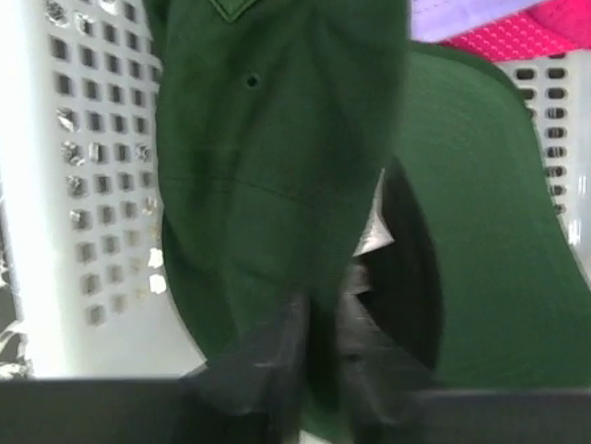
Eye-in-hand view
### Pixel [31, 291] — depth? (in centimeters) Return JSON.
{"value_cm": 15.3}

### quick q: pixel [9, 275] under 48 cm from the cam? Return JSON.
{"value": true}

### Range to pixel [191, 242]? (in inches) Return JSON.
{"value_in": 7.3}

